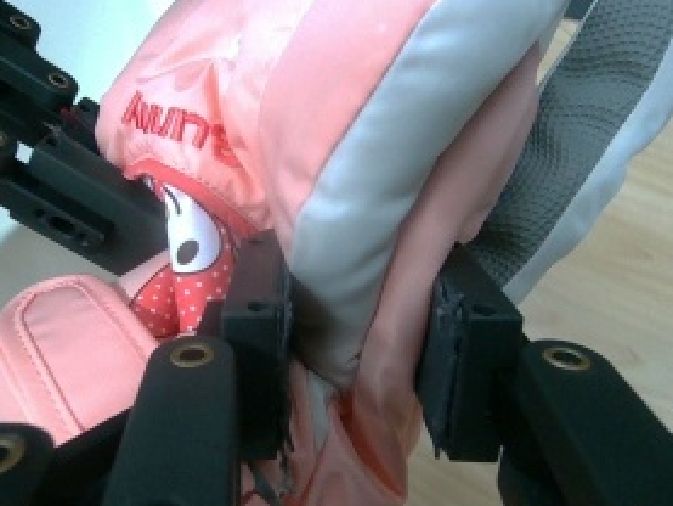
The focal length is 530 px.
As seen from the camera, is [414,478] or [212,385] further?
[414,478]

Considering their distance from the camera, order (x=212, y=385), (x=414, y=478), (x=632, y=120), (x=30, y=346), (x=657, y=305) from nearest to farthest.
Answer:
(x=212, y=385)
(x=30, y=346)
(x=632, y=120)
(x=414, y=478)
(x=657, y=305)

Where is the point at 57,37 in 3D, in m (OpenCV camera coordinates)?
(-0.224, -0.172, 0.403)

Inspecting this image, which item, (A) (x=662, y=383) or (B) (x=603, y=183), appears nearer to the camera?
(B) (x=603, y=183)

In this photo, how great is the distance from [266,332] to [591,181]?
0.232 feet

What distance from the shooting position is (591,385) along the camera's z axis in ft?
0.221

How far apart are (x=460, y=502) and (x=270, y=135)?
240mm

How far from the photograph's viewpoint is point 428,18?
0.065m

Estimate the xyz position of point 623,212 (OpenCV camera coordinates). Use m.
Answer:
(0.174, -0.025, 0.335)

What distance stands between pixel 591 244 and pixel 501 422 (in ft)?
0.928

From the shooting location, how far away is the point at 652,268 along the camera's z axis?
312 mm

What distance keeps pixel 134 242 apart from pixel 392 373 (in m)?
0.072

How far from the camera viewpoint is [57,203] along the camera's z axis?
0.113 metres

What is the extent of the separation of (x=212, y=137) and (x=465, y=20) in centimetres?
4.8

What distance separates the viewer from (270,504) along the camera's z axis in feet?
0.275

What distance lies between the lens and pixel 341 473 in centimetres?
9.2

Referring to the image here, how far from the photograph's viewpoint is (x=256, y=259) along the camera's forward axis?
0.292 feet

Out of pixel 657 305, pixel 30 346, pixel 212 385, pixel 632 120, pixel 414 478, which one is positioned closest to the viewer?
pixel 212 385

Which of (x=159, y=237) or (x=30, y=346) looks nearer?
(x=30, y=346)

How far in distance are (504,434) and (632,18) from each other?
0.081 m

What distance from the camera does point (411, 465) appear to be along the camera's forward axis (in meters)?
0.277

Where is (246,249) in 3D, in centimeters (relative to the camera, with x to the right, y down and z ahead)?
(-1.6, -0.1, 9.2)

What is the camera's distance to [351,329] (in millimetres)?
90
